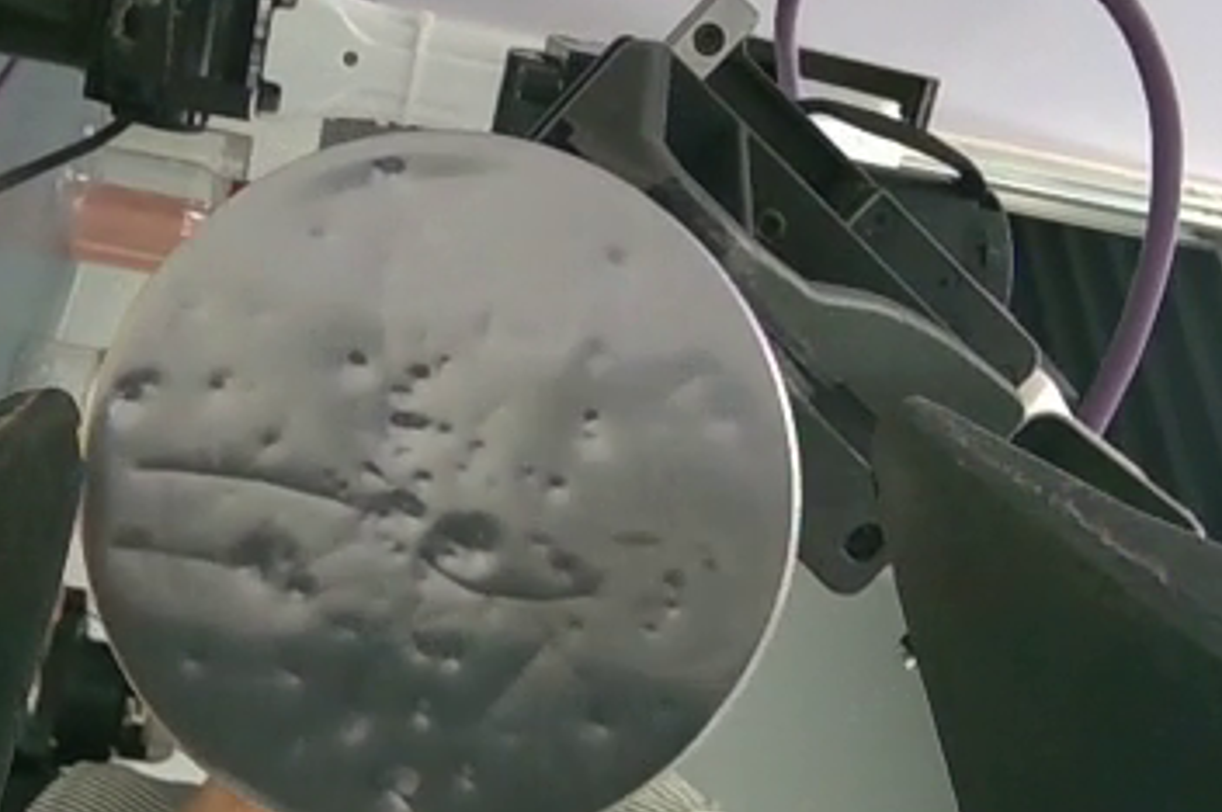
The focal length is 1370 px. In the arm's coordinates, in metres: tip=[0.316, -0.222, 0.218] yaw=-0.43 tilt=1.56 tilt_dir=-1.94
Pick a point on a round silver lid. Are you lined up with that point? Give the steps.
Round silver lid: at (439, 518)
Where the gripper would land if it went straight down: (473, 416)
Error right in the picture ≈ -0.010 m
Error up in the picture ≈ 0.007 m (measured parallel to the ground, though from here the point appears below the landing spot)
Picture right, in the arm's axes = (cos(yaw), sin(yaw)) = (cos(-0.43), sin(-0.43)) = (0.909, -0.417)
Picture up, in the arm's axes = (-sin(yaw), cos(yaw)) = (0.417, 0.909)
Move = error right × picture right + error up × picture up = -0.010 × (0.909, -0.417) + 0.007 × (0.417, 0.909) = (-0.006, 0.011) m
Target = tip + move = (0.316, -0.222) + (-0.006, 0.011) = (0.310, -0.211) m
Length of the move = √((-0.006)² + 0.011²) = 0.013 m
Lined up (within 0.02 m)? 0.013 < 0.02, so yes
